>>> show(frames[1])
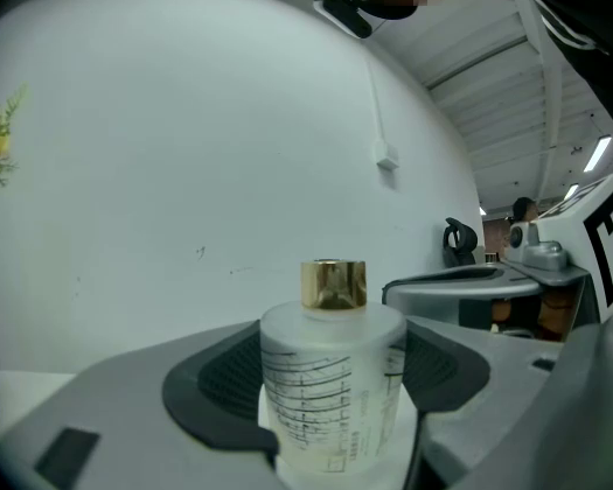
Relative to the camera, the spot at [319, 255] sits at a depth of 40.6 cm.
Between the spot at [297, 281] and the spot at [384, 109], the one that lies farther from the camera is the spot at [384, 109].
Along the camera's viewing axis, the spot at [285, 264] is 37.0 cm out.
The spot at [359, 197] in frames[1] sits 47.1 cm from the camera.
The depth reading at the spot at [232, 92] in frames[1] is 31.9 cm.
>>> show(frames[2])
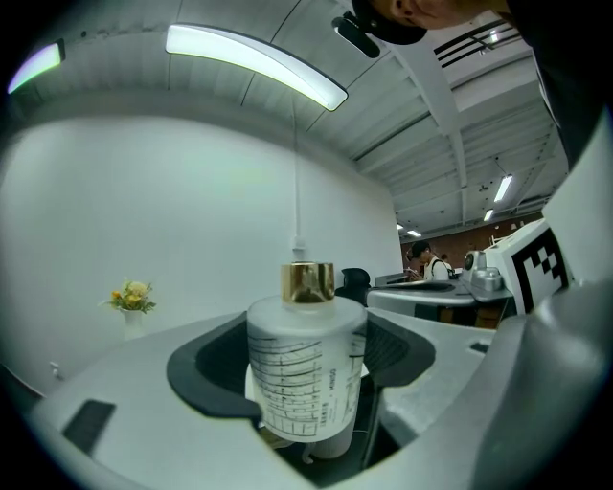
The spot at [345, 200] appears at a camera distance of 152.4 cm.
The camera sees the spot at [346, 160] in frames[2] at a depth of 178.1 cm.
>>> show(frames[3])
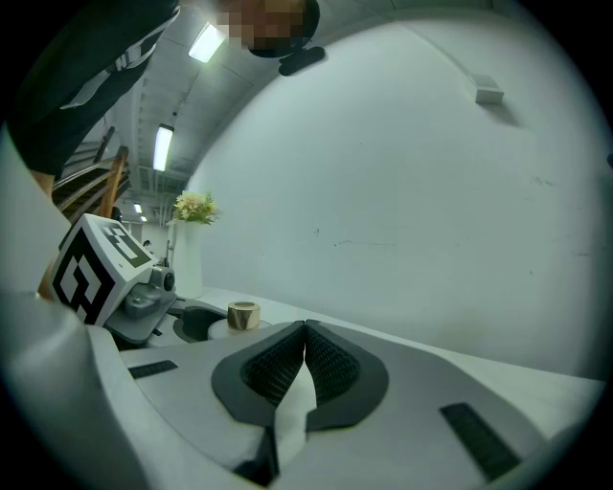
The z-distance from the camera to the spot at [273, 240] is 49.8 cm.
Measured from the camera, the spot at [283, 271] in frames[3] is 45.6 cm away.
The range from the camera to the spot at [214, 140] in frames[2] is 81.0 cm.
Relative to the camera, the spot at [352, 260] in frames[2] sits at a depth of 137.0 cm.
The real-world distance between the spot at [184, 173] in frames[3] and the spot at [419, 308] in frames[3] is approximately 377.8 cm.
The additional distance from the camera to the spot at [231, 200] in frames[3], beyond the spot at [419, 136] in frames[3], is 52.3 cm.
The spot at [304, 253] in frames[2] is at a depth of 105.3 cm.
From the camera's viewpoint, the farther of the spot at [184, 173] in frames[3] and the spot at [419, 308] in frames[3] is the spot at [184, 173] in frames[3].
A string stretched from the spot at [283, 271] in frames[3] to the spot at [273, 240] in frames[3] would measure 11.6 cm.
